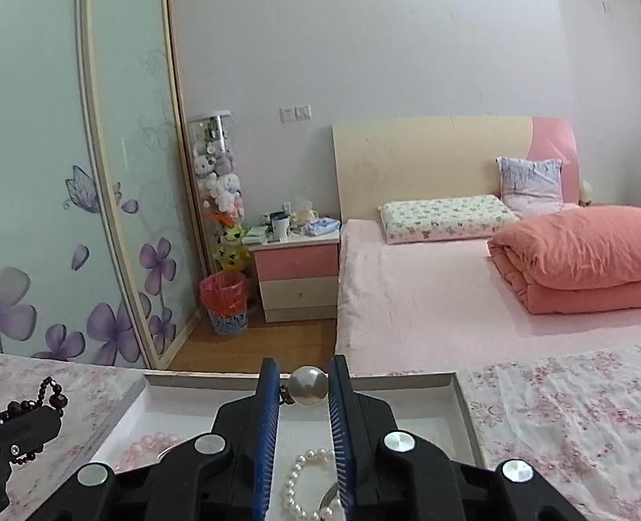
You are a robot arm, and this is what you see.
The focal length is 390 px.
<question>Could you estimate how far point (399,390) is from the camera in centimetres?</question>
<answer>34.5 cm</answer>
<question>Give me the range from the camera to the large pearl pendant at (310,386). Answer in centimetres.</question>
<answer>11.7 cm</answer>
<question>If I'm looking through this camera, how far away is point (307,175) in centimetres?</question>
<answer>220.0 cm</answer>
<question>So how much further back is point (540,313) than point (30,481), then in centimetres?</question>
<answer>78.5 cm</answer>
